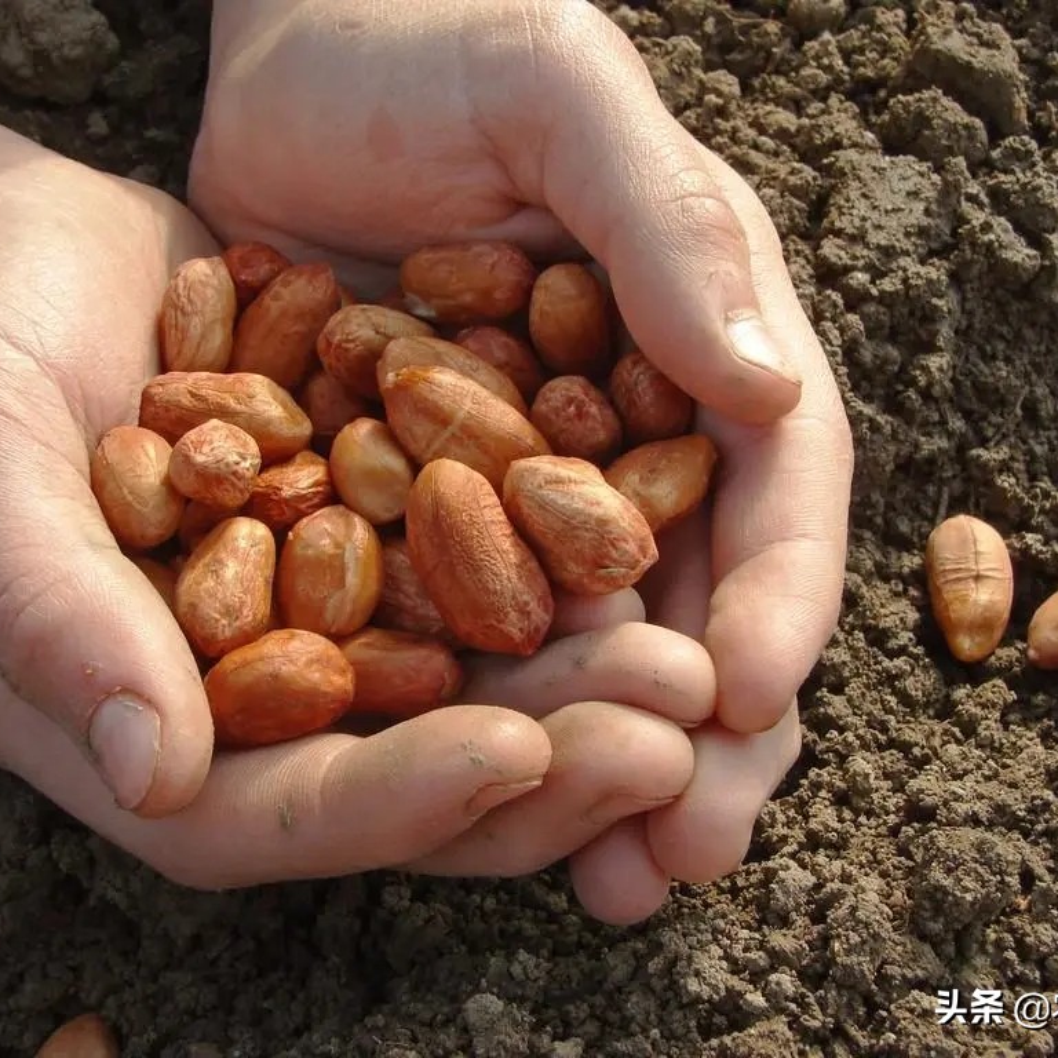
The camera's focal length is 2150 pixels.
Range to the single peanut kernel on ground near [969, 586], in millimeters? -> 257 millimetres
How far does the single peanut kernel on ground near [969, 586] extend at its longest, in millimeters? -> 18 millimetres
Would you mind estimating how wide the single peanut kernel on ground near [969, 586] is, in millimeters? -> 10 millimetres
